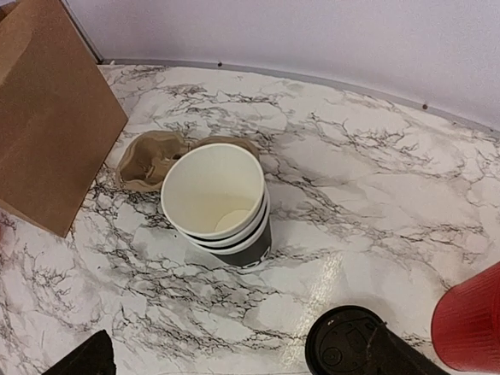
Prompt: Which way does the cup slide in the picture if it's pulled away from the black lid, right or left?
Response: left

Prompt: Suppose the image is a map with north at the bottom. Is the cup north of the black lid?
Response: no

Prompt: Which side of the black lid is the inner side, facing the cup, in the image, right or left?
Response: left

